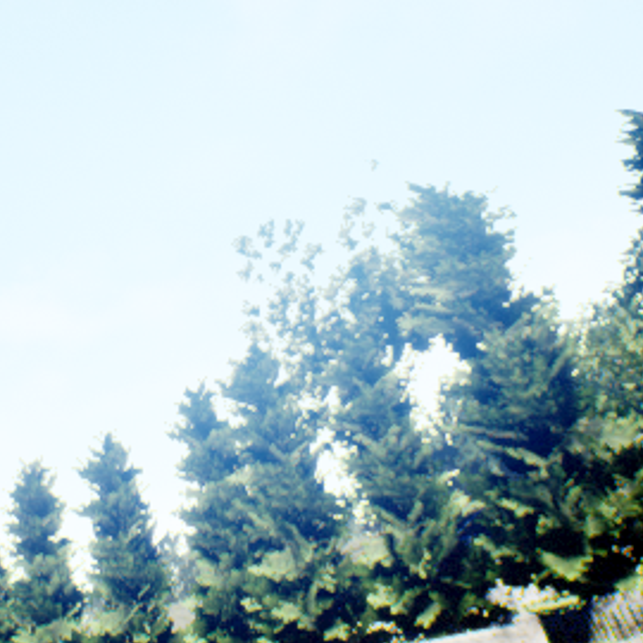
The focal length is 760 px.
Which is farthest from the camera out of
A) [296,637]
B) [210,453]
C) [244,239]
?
[244,239]

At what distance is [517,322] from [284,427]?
34.8 feet

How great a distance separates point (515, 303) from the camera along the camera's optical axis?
25956mm

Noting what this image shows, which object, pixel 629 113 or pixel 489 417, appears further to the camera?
pixel 489 417

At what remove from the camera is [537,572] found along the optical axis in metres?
25.0

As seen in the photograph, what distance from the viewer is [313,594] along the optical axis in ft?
94.0

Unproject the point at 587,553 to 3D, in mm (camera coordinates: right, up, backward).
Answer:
(6283, -5458, -22673)

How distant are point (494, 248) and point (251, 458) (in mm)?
12451

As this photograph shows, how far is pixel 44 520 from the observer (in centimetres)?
4465

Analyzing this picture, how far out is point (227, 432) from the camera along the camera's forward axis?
105 ft

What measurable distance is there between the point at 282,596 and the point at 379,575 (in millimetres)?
3990

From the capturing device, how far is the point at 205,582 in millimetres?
33555

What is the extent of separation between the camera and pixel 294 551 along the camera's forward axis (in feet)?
98.9

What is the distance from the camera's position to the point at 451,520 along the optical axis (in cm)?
2774

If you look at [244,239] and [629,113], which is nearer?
[629,113]

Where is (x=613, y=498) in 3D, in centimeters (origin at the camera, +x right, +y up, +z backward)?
(718, -422, -2324)

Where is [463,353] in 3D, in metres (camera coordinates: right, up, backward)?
(4.38, -0.75, -27.60)

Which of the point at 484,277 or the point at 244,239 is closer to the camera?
the point at 484,277

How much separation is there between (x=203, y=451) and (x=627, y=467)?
17.9m

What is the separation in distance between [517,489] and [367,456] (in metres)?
5.17

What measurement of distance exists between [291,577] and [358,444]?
17.3 feet

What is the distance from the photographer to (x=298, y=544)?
102 feet

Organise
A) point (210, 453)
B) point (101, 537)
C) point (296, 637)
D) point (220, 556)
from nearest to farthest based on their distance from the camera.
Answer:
point (296, 637) < point (220, 556) < point (210, 453) < point (101, 537)
